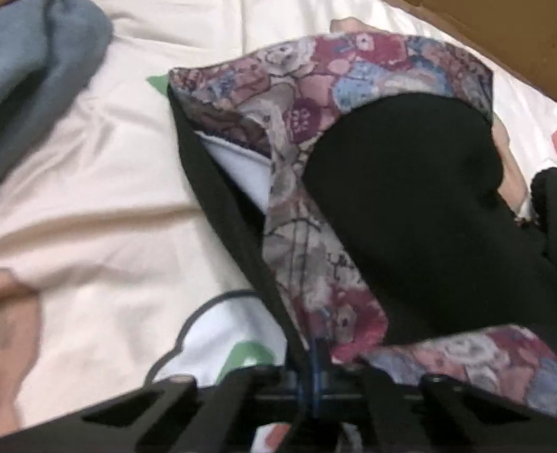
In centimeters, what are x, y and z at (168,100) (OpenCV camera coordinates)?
(-7.1, -8.1, 22.6)

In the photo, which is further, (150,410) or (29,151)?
(29,151)

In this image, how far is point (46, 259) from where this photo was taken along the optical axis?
0.534ft

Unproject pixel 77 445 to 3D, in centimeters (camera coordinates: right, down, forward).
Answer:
(-4.0, 4.1, 5.7)

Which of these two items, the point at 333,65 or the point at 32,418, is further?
the point at 333,65

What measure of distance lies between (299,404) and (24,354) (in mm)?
138

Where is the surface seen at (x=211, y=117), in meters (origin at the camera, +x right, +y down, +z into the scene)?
(-0.038, -0.061, 0.204)

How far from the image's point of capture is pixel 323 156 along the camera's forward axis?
18.8 centimetres

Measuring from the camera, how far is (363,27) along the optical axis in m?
0.346

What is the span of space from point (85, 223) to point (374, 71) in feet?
0.572

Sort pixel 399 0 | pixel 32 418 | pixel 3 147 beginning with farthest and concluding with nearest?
pixel 399 0 > pixel 3 147 > pixel 32 418

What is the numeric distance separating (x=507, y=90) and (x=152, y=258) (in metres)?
0.439

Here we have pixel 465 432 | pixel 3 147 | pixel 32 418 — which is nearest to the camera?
pixel 465 432

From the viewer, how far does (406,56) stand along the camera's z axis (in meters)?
0.198

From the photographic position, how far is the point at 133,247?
0.596 ft

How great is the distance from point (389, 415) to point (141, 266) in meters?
0.143

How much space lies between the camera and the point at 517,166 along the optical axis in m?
0.305

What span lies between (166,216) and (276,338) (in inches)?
3.34

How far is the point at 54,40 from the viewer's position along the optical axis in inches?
8.07

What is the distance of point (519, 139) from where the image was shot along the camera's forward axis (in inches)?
13.28

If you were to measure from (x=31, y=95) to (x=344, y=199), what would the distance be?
0.194 m

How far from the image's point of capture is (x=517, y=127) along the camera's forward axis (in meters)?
0.349

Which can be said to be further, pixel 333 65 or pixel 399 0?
pixel 399 0
